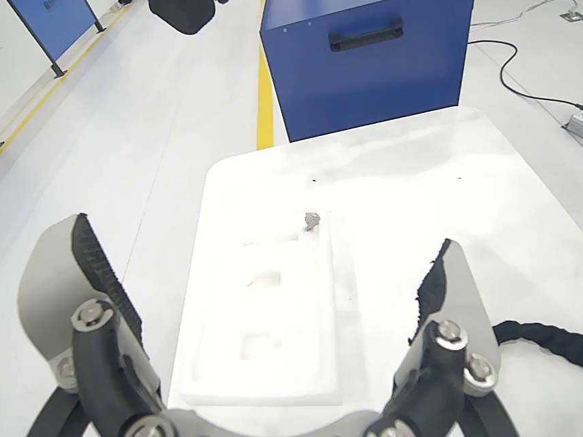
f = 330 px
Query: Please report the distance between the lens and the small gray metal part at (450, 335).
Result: 0.084 m.
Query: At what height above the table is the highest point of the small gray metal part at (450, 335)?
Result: 0.336 m.
